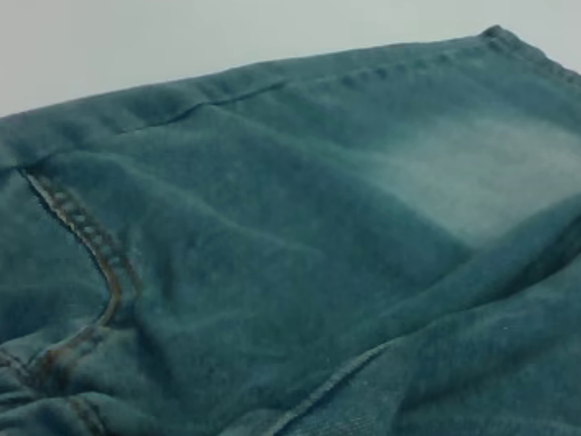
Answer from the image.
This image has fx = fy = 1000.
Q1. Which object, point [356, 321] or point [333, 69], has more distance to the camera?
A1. point [333, 69]

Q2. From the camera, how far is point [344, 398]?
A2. approx. 27.4 cm

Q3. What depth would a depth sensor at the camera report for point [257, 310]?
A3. approx. 31.8 cm

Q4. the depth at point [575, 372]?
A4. approx. 33.4 cm

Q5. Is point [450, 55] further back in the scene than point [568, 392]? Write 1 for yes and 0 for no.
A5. 1

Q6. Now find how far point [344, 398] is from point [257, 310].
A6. approx. 5.5 cm

